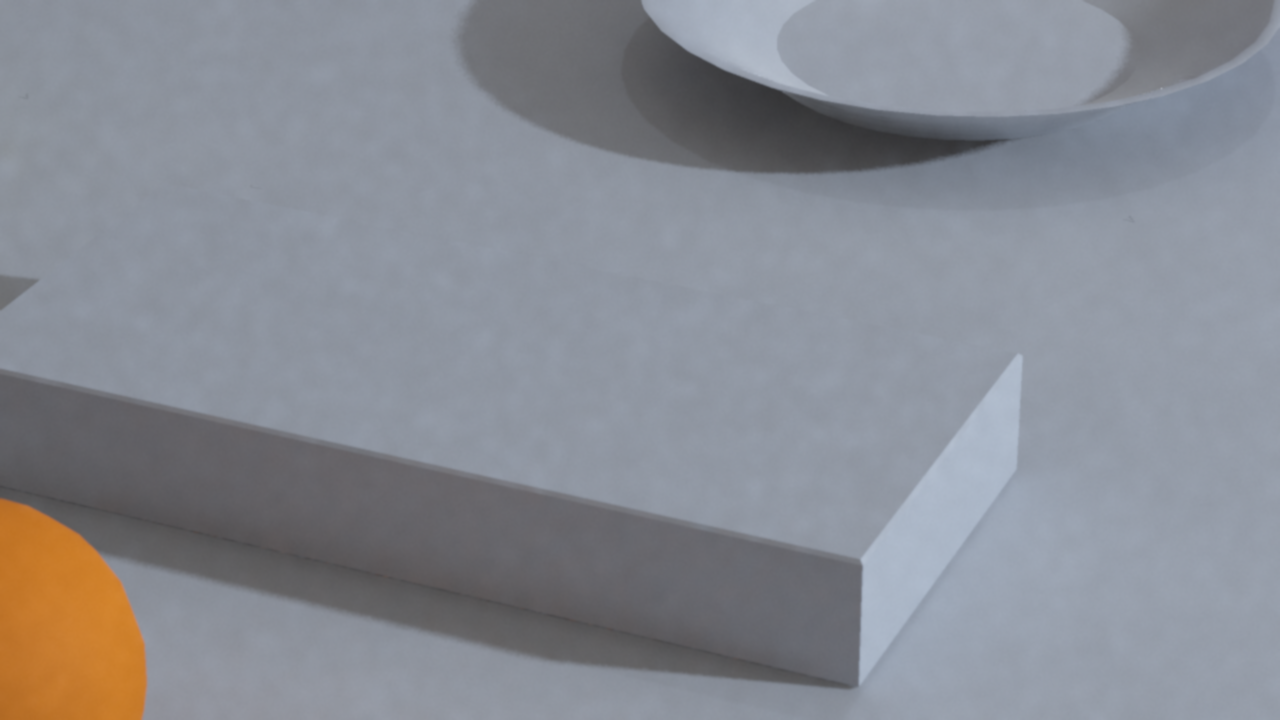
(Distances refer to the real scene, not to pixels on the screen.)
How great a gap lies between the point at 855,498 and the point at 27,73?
0.342 m

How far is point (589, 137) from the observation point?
3.291ft

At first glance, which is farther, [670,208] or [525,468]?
[670,208]

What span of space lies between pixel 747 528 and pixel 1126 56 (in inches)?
12.17

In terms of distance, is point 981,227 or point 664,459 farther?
point 981,227

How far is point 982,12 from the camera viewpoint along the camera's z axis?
1065mm

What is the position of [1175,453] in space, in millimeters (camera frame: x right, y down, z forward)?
(116, 20, 859)

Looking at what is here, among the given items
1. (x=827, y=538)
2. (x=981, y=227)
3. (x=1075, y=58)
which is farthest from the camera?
(x=1075, y=58)

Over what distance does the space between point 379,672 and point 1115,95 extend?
0.316 meters

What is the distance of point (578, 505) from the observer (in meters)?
0.783

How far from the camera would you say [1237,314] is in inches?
36.11

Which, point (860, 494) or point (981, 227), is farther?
point (981, 227)

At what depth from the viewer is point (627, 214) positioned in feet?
3.161

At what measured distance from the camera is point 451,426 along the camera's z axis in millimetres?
808

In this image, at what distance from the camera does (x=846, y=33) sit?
1.052m

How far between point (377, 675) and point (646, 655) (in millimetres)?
53

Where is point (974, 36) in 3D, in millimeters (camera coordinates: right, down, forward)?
(89, -86, 1051)

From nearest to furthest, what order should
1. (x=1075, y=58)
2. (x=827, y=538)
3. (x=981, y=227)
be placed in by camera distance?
(x=827, y=538) → (x=981, y=227) → (x=1075, y=58)

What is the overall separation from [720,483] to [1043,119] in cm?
22.6

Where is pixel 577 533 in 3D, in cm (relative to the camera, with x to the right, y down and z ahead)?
(-1.2, 3.4, 78.6)

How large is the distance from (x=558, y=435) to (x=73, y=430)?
10.4 cm

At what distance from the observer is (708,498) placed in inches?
30.80

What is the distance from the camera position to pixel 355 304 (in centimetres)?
85.7
